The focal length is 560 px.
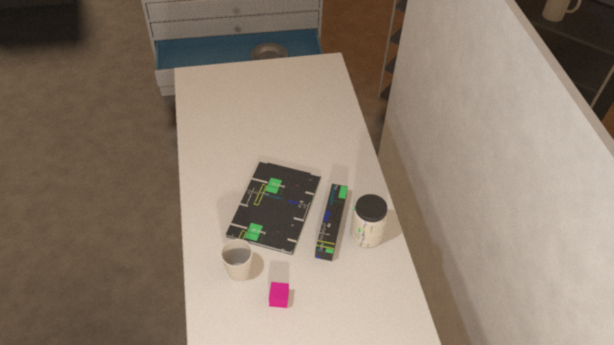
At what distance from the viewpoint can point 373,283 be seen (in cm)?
128.1

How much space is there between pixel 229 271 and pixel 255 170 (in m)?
0.326

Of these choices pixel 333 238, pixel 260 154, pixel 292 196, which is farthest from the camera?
pixel 260 154

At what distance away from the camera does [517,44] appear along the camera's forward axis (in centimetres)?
112.0

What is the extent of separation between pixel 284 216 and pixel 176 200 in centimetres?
101.3

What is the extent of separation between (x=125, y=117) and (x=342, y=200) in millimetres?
1526

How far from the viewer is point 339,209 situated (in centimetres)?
136.3

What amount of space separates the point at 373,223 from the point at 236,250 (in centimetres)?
31.2

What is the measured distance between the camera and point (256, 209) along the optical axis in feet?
4.551

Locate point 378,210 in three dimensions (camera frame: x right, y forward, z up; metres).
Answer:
(0.161, 1.264, -0.085)

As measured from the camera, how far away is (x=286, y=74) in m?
1.727

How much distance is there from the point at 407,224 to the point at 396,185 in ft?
0.517

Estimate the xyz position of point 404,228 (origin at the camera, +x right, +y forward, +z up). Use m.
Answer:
(0.351, 2.023, -0.201)

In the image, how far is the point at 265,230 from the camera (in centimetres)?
134.9

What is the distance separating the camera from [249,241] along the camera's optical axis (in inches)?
52.55

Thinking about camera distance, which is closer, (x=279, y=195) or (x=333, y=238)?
(x=333, y=238)

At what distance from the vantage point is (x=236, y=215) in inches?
54.08

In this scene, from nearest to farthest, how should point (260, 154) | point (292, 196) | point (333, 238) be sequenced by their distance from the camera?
point (333, 238) < point (292, 196) < point (260, 154)

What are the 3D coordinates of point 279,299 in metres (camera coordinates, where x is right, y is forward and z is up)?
(-0.059, 1.206, -0.272)

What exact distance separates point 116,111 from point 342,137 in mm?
1421

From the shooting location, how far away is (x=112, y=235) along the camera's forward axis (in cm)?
215.9

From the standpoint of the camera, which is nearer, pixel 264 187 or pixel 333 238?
pixel 333 238
